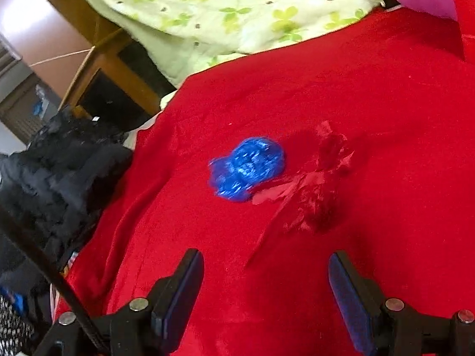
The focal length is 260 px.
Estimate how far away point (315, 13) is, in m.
0.619
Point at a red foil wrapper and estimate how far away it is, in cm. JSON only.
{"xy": [312, 191], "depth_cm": 25.1}
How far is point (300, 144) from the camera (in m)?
0.354
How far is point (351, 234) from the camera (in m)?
0.225
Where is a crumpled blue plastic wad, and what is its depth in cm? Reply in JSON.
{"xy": [247, 168], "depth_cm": 32.1}
